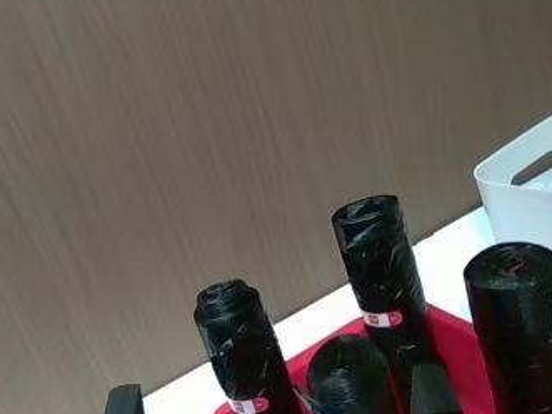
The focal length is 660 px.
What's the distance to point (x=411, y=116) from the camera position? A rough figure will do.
about 68 cm
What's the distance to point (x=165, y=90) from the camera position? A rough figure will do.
about 55 cm
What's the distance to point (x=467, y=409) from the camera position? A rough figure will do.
about 48 cm
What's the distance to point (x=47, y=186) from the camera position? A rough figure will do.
about 52 cm
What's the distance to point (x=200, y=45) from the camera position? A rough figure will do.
about 56 cm
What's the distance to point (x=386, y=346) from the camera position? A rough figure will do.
about 45 cm
